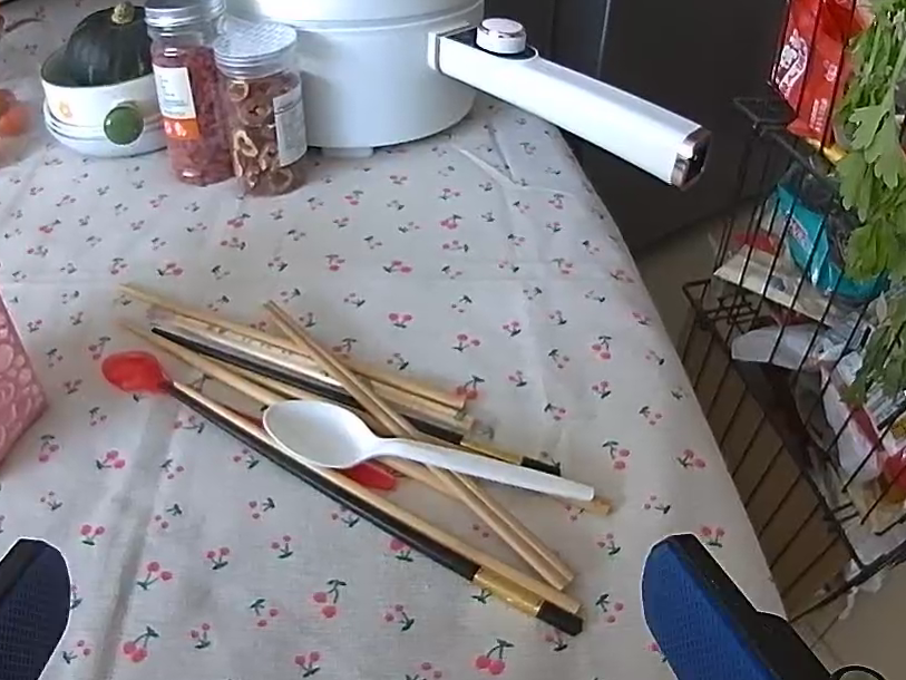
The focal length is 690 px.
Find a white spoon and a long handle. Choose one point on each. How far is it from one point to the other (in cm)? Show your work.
White spoon: pixel (328, 436), depth ≈ 33.7 cm
Long handle: pixel (476, 466), depth ≈ 31.4 cm
Offset across the image ≈ 7.1 cm
Depth offset = 33.7 - 31.4 = 2.3 cm
Straight-line distance = sqrt(offset across the image^2 + depth offset^2) = sqrt(7.1^2 + 2.3^2) = 7.5 cm
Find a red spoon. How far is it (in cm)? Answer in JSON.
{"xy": [135, 370], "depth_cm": 38.4}
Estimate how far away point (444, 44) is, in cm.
46.0
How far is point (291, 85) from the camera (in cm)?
45.0
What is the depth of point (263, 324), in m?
0.412
